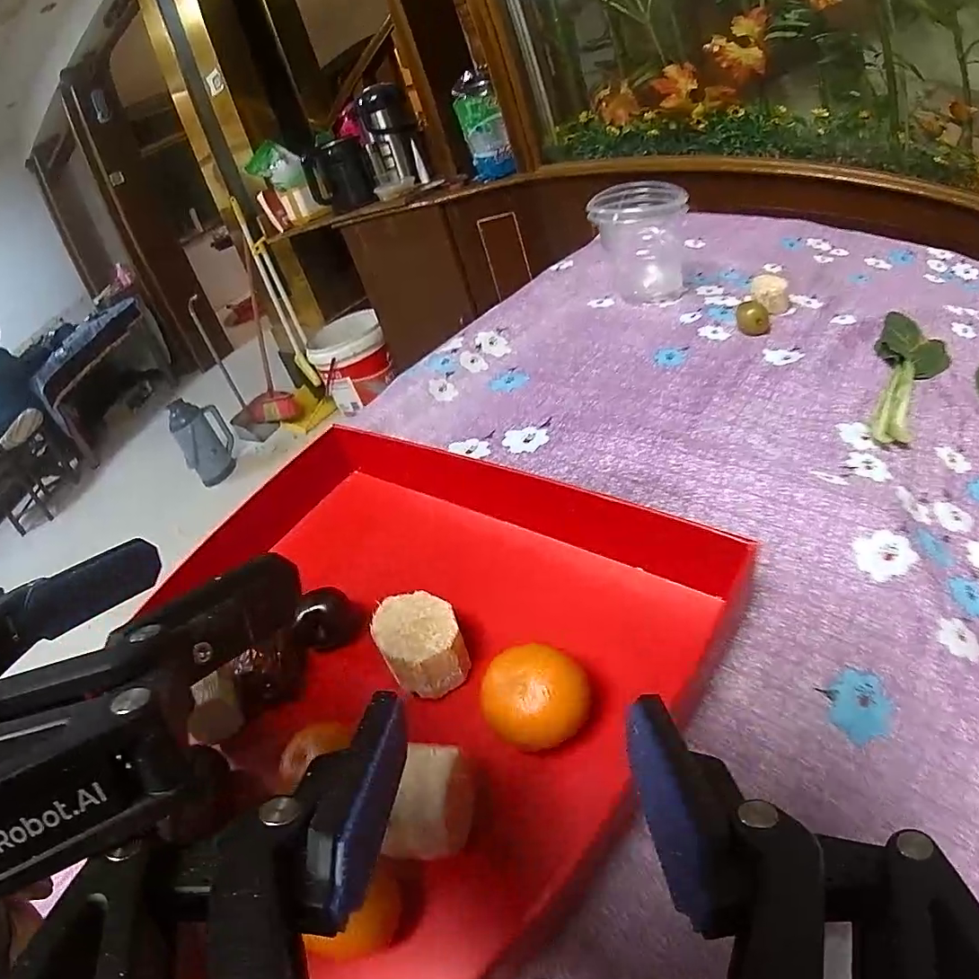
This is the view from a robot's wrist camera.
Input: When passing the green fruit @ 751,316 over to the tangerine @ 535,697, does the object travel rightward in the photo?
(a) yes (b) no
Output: b
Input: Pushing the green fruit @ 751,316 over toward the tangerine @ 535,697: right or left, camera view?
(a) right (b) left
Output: b
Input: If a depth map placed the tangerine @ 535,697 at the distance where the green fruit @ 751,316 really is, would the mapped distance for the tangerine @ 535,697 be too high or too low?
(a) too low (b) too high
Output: b
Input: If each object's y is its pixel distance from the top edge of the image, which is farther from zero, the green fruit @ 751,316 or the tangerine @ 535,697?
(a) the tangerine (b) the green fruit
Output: a
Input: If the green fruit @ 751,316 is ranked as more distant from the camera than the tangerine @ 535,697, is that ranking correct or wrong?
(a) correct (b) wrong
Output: a
